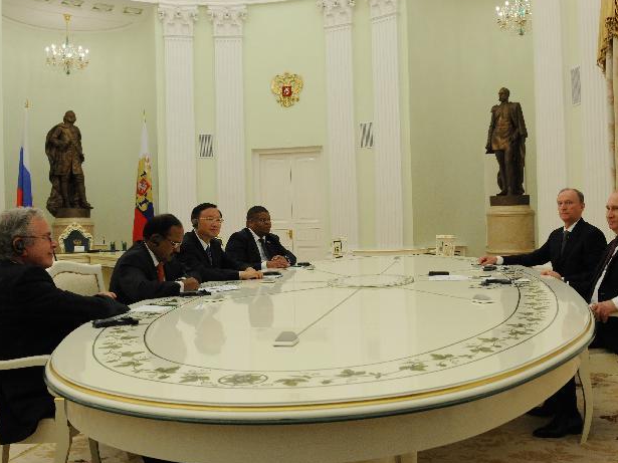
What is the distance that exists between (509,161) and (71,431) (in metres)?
7.97

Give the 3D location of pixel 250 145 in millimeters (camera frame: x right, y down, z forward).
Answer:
(-1152, -1715, 11708)

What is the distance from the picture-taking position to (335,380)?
1.56 meters

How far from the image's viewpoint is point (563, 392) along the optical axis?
3176mm

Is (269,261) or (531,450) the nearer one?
(531,450)

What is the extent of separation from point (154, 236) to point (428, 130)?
27.3 ft

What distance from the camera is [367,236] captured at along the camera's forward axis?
11.2 metres

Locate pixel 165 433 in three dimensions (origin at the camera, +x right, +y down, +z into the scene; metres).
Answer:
(-0.35, 0.49, 1.45)

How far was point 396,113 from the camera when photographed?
35.5ft

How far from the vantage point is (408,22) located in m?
10.7

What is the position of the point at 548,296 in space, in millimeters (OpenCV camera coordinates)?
(1151, 314, 2833)

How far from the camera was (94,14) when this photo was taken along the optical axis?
1207 centimetres

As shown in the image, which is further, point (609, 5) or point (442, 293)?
point (609, 5)

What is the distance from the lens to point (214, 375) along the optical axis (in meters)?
1.64

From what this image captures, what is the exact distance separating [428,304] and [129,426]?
1598 millimetres

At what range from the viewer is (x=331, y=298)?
3062 millimetres

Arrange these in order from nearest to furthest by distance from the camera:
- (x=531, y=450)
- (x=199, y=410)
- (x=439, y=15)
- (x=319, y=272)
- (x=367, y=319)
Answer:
(x=199, y=410) < (x=367, y=319) < (x=531, y=450) < (x=319, y=272) < (x=439, y=15)

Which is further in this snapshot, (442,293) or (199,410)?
(442,293)

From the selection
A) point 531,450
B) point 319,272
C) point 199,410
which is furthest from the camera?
point 319,272

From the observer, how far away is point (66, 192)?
11.1 meters

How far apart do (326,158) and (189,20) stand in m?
3.81

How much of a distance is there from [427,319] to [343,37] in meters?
9.74

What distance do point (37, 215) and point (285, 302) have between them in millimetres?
1215
